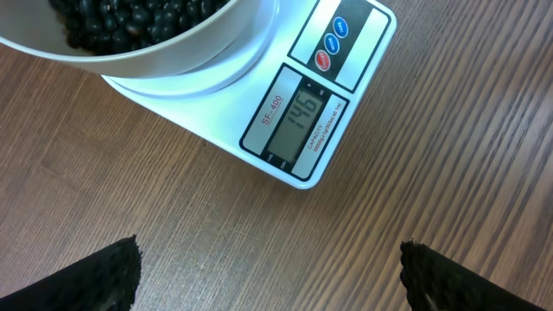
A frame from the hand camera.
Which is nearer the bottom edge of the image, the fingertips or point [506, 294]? Point [506, 294] is closer to the bottom edge than the fingertips.
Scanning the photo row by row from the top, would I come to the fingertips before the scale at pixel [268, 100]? No.
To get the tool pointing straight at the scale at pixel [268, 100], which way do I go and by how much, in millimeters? Move 6 mm left and 20 mm up to align with the scale at pixel [268, 100].
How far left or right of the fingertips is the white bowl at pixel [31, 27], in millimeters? From here, 132 mm left.
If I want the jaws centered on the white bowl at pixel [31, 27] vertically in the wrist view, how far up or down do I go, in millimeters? 69 mm up.
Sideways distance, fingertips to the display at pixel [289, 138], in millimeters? Looks like 9 mm right.
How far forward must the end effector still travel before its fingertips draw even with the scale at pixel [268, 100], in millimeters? 124 mm or so.
